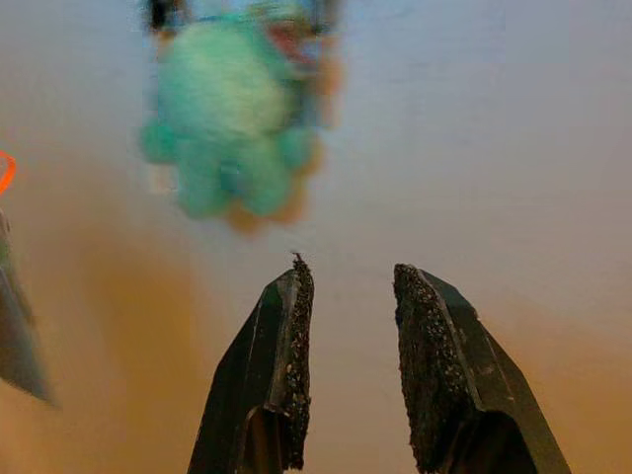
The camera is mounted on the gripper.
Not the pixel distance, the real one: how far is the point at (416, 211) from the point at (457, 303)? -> 12.3 centimeters
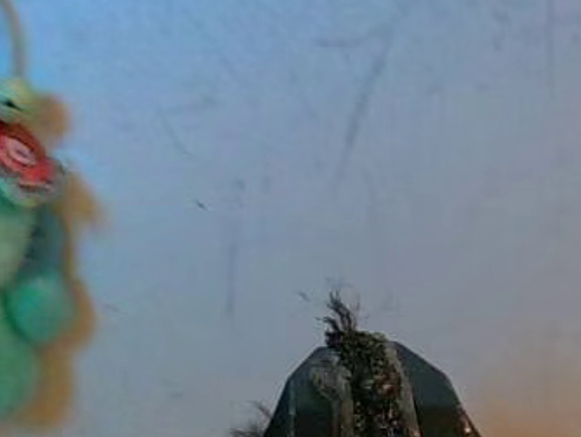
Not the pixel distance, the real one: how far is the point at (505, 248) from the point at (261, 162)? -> 7.1 centimeters
